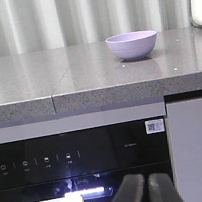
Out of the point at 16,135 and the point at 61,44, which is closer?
the point at 16,135

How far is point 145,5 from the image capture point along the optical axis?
1376 millimetres

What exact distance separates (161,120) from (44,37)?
2.523 feet

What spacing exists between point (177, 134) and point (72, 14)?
2.514ft

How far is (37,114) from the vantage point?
2.591 feet

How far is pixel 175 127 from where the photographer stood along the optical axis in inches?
31.63

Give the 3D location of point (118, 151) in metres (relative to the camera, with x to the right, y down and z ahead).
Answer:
(0.039, 0.113, 0.832)

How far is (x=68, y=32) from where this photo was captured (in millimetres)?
1420

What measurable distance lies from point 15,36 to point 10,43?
5.0 cm

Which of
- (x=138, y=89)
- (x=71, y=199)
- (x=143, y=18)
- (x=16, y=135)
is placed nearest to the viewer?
(x=138, y=89)

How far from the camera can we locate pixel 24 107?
787 millimetres

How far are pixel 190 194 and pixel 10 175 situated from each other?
414 mm

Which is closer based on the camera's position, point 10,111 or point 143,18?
point 10,111

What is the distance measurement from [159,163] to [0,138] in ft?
1.15

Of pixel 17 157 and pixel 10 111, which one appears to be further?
pixel 17 157

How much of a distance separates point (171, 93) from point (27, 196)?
0.40 m

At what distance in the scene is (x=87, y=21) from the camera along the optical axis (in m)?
1.38

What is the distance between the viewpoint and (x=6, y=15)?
1.42m

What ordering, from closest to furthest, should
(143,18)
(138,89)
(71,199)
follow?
(138,89)
(71,199)
(143,18)

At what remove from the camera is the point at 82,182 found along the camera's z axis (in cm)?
86.1

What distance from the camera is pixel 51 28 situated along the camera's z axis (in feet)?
4.61

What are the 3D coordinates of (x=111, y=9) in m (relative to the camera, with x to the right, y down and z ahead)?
(0.041, -0.336, 1.384)

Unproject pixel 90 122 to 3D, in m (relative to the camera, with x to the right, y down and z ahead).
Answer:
(-0.021, 0.046, 0.808)
